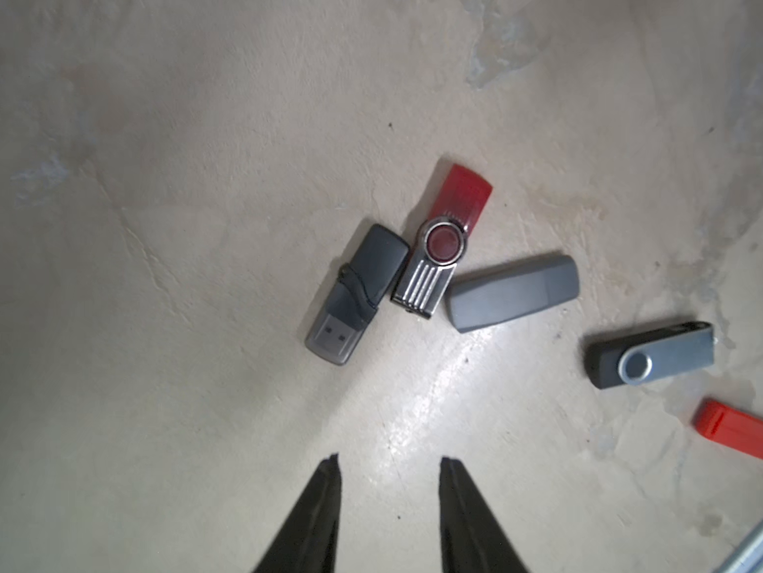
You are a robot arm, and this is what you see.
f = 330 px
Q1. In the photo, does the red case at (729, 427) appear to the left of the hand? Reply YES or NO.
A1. NO

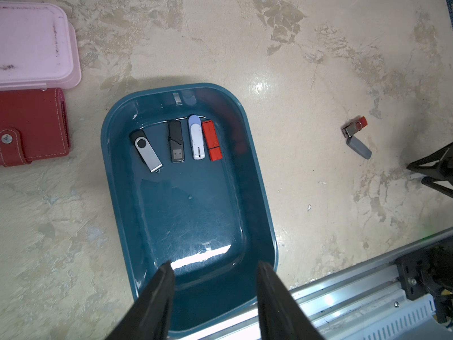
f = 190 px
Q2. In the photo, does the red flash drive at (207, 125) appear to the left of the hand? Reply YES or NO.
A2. YES

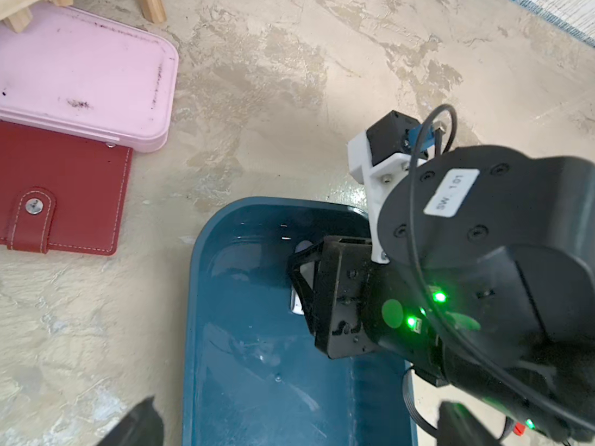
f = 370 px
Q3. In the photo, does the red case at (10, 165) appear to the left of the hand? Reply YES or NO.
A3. YES

